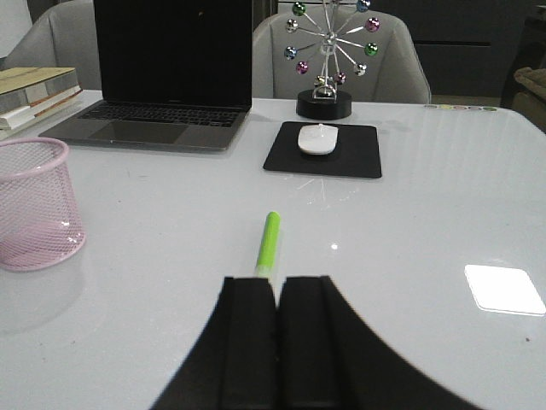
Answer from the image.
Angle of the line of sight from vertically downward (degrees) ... 60
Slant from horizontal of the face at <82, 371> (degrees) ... 0
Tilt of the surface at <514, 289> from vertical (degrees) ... 89
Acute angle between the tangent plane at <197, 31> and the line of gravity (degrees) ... 9
